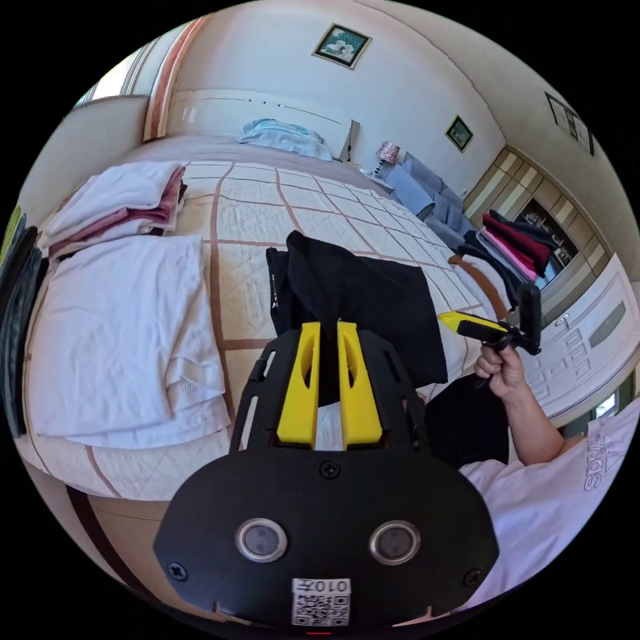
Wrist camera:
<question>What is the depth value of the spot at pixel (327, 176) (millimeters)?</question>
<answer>841 mm, roughly.</answer>
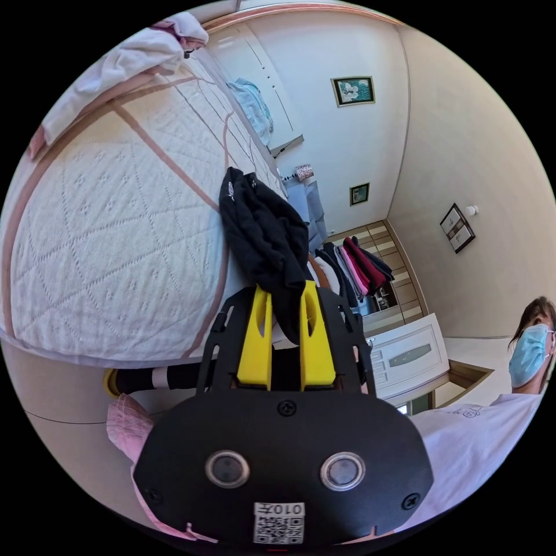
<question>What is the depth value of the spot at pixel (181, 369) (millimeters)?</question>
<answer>368 mm, roughly.</answer>
